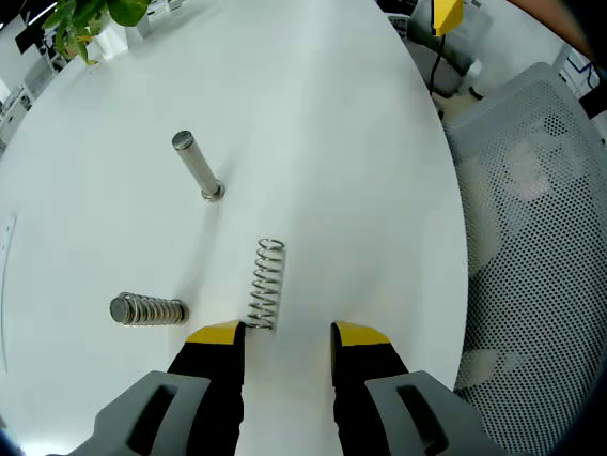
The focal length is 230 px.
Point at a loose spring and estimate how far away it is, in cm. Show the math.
Pixel: (265, 284)
Opposite edges: (260, 327), (273, 240)
Apparent span = sqrt((273 - 260)**2 + (327 - 240)**2) = 88 px
True span ~ 5.3 cm
Depth = focal length * true span / apparent span = 230 * 5.3 / 88 = 13.9 cm
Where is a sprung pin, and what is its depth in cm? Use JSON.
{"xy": [149, 310], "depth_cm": 8.4}
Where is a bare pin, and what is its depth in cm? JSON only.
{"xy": [196, 164], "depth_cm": 11.6}
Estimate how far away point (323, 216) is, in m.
0.14
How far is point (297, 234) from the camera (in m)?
0.14
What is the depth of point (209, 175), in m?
0.13
